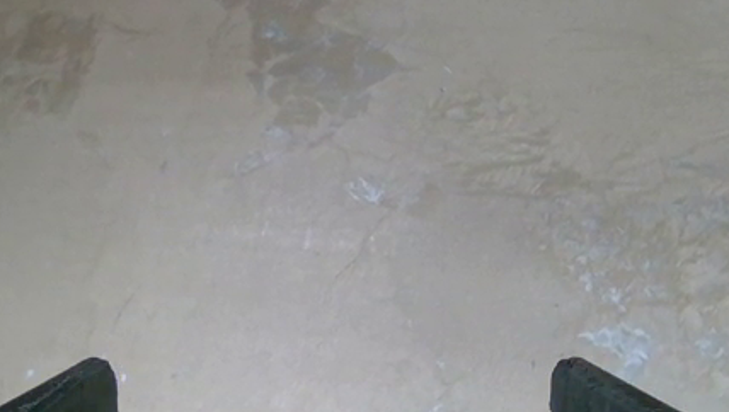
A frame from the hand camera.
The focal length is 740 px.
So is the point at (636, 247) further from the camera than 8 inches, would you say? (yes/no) yes
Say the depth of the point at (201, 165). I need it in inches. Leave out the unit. 18
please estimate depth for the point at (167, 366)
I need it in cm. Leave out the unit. 42
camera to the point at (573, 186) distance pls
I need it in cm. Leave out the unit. 39
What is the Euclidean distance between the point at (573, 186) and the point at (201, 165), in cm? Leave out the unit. 22
